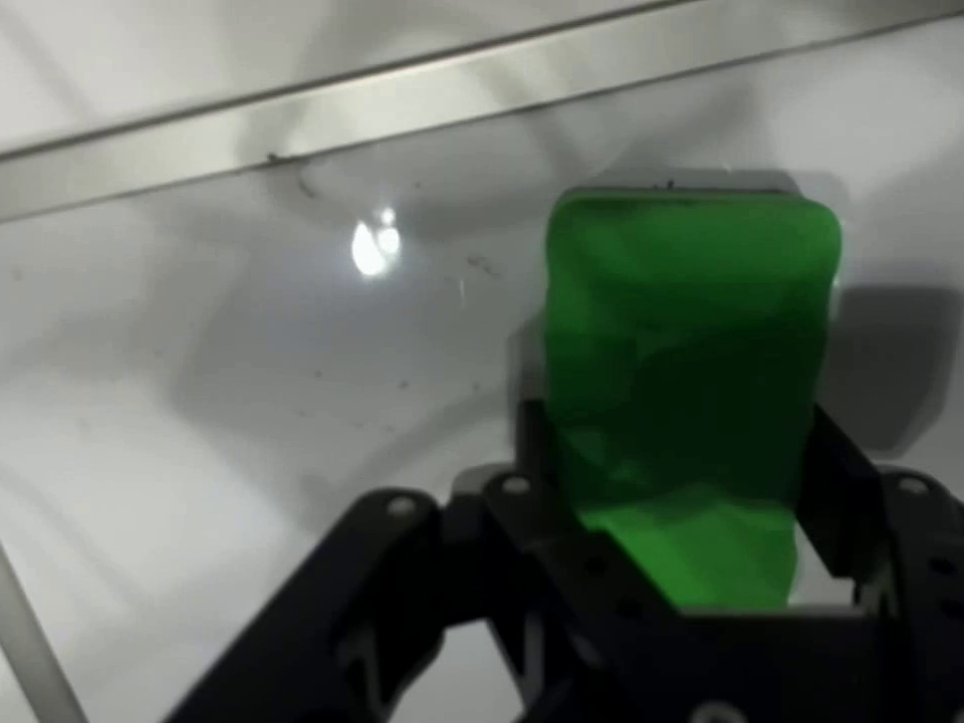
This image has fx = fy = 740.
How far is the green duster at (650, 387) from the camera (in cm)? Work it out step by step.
Real size ≈ 5.4 cm
Edges: (544, 383), (814, 395)
Size in the image = √((814 - 544)² + (395 - 383)²) = 270 px
Depth = focal length · real size / size in the image = 740 · 5.4 / 270 = 14.8 cm
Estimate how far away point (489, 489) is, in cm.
12.3
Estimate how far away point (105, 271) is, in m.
0.17
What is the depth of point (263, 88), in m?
0.15
